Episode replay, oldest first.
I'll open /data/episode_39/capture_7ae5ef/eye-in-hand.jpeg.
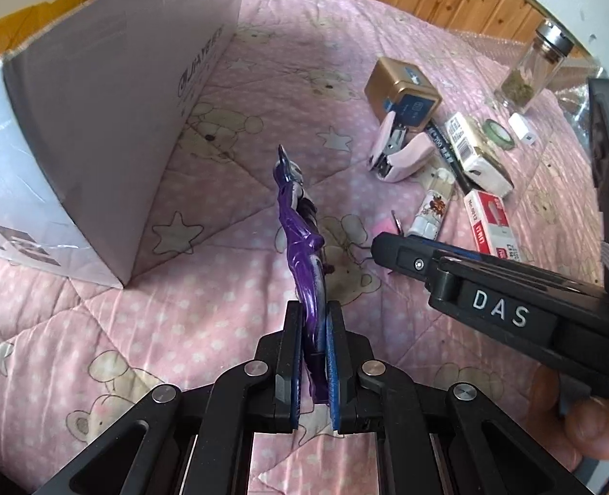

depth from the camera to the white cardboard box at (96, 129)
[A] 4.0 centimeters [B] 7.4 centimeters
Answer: B
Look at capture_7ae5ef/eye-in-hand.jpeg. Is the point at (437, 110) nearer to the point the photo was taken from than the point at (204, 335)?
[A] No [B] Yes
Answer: A
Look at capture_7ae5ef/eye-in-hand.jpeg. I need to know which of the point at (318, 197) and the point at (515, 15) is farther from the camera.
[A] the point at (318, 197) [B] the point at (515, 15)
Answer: B
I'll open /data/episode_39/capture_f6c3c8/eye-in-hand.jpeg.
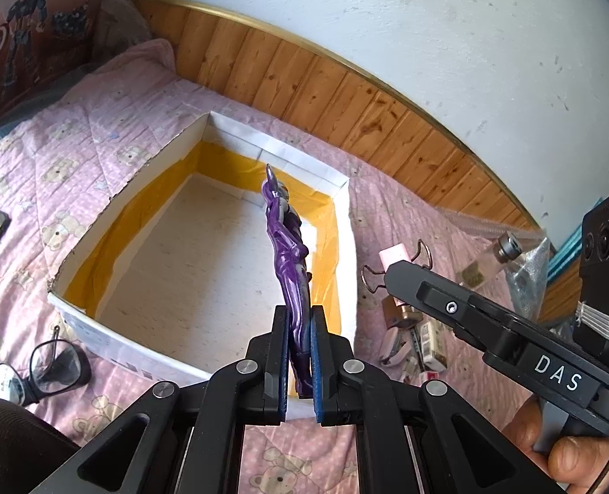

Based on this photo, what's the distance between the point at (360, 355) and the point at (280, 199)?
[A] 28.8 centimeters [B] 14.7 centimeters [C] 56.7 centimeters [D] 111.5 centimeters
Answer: A
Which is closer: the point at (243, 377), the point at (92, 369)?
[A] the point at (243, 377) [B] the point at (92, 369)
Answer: A
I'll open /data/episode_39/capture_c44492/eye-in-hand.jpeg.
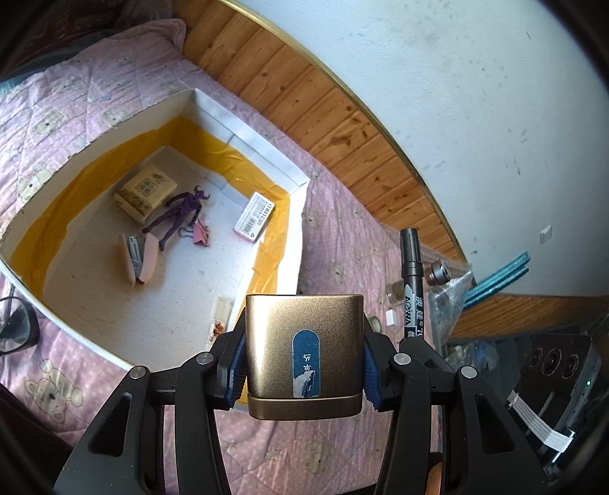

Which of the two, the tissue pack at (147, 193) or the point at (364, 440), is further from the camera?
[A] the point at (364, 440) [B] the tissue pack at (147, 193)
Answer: A
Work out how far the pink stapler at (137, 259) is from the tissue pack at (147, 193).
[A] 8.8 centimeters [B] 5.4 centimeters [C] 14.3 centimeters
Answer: A
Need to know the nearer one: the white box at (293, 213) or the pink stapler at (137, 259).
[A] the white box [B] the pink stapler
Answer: B
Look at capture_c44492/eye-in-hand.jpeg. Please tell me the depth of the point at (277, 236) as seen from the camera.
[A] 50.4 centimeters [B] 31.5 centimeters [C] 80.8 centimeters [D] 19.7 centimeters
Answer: B
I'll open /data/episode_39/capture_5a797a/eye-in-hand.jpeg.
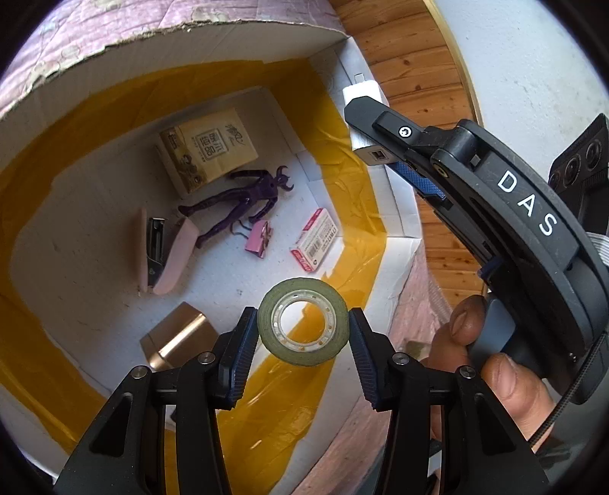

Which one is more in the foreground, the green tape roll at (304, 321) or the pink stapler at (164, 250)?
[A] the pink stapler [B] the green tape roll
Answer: A
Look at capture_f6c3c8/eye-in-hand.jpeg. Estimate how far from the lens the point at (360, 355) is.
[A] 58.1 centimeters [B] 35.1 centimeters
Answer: B
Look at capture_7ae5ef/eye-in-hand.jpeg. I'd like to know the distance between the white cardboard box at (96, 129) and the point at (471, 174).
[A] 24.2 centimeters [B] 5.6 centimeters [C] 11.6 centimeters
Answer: A
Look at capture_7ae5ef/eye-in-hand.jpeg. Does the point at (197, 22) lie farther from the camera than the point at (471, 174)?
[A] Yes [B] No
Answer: B
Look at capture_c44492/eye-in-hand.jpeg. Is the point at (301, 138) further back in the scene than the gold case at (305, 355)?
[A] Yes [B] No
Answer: A
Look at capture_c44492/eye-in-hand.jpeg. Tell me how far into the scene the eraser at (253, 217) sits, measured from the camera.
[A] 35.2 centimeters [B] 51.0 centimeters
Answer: A
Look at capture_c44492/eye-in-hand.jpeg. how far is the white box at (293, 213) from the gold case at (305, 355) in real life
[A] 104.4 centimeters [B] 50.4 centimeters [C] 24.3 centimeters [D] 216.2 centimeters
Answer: C
